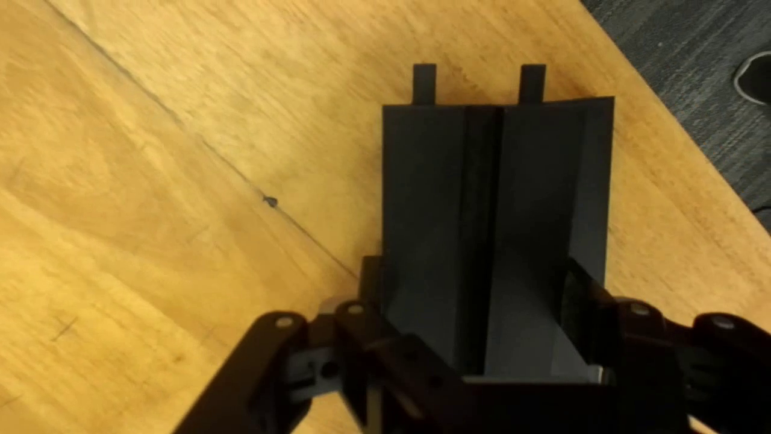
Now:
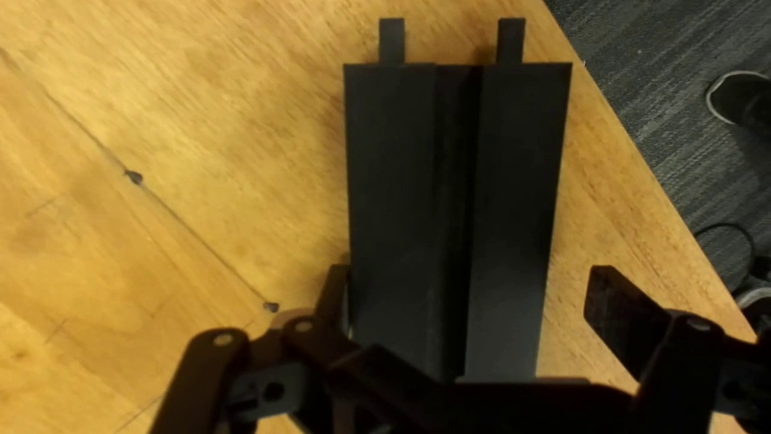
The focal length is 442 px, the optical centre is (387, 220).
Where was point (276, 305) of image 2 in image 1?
hidden
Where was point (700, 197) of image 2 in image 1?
[740, 182]
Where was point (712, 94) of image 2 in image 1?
[739, 78]
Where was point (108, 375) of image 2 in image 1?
hidden
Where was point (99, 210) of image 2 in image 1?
[243, 231]
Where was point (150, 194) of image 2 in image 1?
[283, 214]
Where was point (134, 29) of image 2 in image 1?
[270, 84]
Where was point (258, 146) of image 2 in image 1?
[369, 166]
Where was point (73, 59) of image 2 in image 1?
[224, 112]
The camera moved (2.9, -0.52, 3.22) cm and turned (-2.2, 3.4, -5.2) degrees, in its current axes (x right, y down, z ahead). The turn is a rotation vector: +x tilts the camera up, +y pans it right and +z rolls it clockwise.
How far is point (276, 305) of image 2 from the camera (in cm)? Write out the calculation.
Match in image 1: hidden, so can't triangulate
Estimated depth ≈ 17.6 cm
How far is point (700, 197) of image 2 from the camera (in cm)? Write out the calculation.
Match in image 1: (740, 182)
Lens distortion: small
Corrected for the turn = (740, 182) rotated by (2.2, -3.4, 5.2) degrees = (702, 197)
Parallax in x = 702 − 700 = 2 px, too small to triangulate
Estimated depth ≈ 108.2 cm
